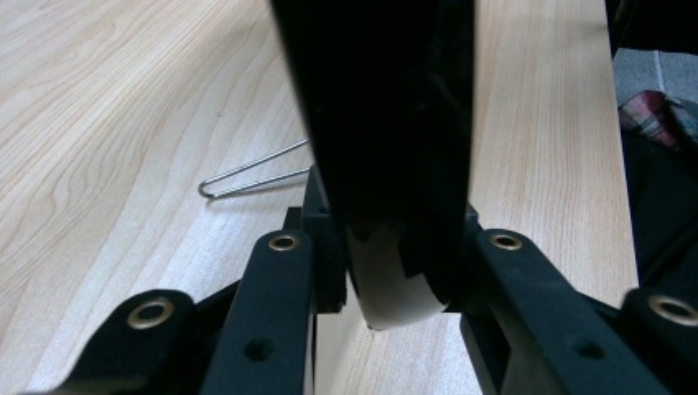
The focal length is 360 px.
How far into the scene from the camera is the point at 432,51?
4.5 cm

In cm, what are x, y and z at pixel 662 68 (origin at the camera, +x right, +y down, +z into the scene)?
(104.2, -43.1, 117.8)

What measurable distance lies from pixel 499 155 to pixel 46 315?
9.11 inches

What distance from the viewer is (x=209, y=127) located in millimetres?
207

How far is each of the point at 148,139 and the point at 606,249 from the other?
0.248m

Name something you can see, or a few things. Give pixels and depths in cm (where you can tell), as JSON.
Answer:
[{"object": "dark plate", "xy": [387, 124], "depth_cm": 5.0}, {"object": "bent metal wire", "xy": [247, 175]}]

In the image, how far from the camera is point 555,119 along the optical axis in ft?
0.735

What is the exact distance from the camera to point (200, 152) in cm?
19.7

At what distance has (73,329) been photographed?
0.471 ft

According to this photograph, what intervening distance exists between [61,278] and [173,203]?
5.5 centimetres

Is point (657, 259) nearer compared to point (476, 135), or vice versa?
point (476, 135)

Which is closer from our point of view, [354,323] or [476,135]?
[354,323]

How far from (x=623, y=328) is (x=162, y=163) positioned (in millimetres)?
201

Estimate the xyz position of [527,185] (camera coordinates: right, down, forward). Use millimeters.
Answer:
(98, -7, 194)

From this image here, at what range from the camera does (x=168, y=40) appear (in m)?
0.251

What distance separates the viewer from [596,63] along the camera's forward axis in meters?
0.258

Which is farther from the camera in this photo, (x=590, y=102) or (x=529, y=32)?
(x=529, y=32)

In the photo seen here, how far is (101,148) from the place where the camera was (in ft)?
0.640
